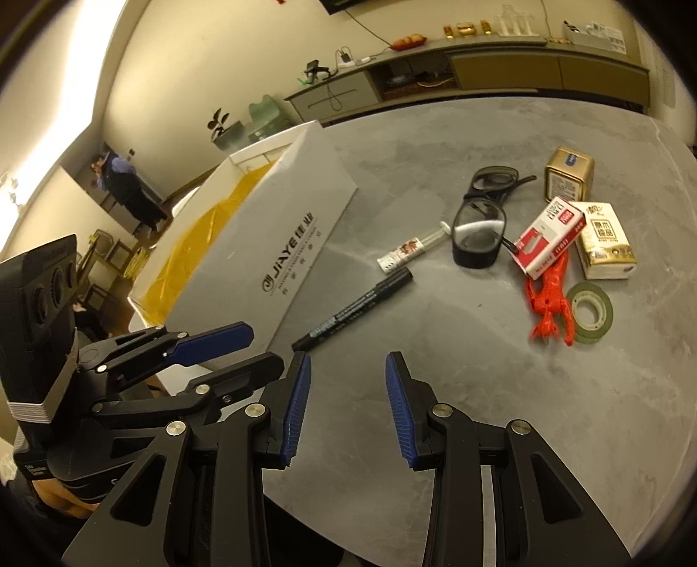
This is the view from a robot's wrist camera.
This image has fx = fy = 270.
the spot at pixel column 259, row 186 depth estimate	24.1 centimetres
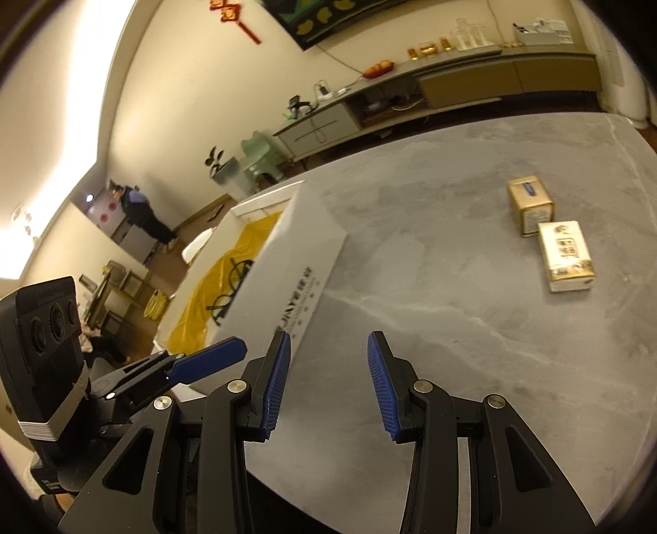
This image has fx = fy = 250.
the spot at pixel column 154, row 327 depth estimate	231.6 centimetres
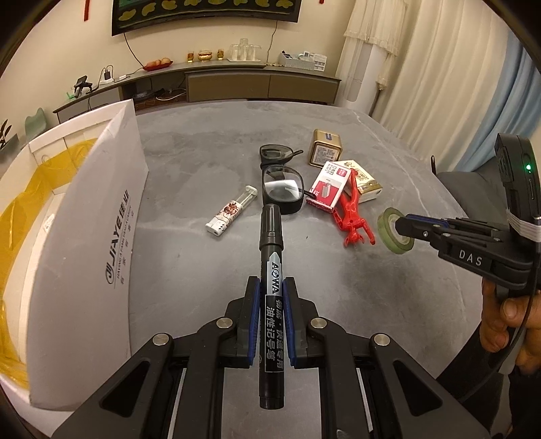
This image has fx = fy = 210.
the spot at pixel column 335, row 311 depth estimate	18.4 centimetres
